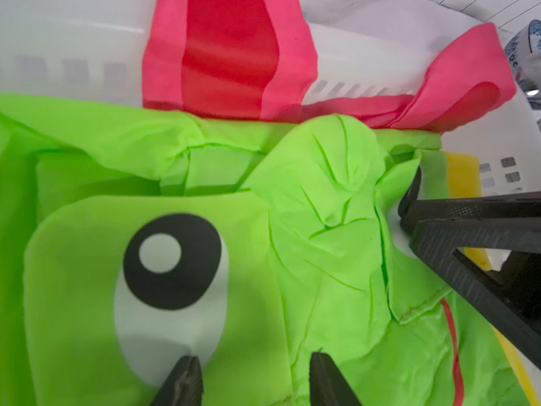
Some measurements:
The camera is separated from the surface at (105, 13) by 8.0 centimeters.
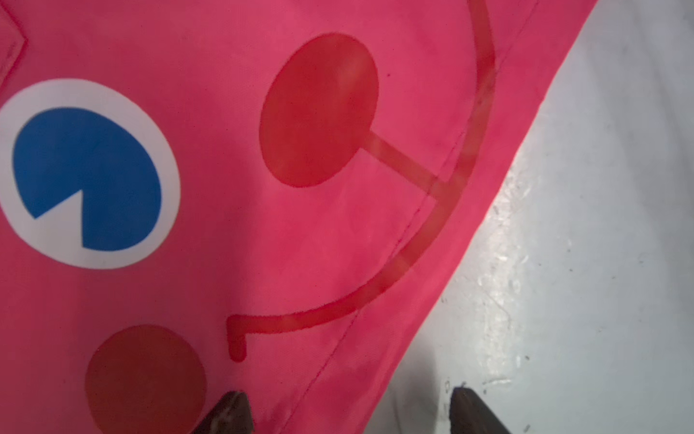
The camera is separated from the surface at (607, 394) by 10.7 centimeters.
